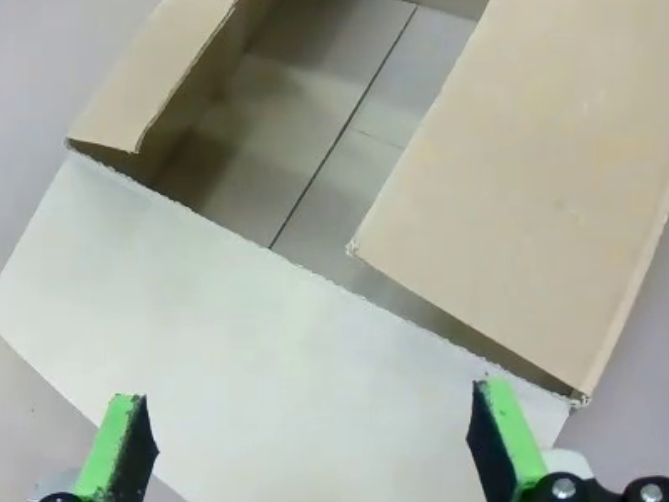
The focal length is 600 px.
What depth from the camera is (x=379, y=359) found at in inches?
10.83

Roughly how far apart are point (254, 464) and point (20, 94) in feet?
1.611

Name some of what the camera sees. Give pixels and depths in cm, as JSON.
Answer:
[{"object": "box", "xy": [316, 134], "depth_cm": 43.8}]

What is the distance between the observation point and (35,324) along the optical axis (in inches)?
13.35

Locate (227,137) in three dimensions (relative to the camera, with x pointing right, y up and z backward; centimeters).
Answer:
(-8.3, 8.9, -46.0)

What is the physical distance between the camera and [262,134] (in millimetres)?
452

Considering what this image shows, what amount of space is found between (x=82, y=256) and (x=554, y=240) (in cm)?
26.4

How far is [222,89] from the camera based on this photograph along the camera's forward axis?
479 millimetres

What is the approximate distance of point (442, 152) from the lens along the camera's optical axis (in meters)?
0.262

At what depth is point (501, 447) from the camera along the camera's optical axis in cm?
11.6

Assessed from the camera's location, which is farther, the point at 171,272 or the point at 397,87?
the point at 397,87

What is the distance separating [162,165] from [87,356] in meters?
0.193

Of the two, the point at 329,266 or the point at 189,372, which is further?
the point at 329,266

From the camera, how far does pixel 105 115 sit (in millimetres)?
334

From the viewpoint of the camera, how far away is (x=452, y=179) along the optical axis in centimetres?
25.9

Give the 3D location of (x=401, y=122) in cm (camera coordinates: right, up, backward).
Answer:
(4.8, 9.1, -42.3)

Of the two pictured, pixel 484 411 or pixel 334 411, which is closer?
pixel 484 411

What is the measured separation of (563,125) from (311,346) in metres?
0.157
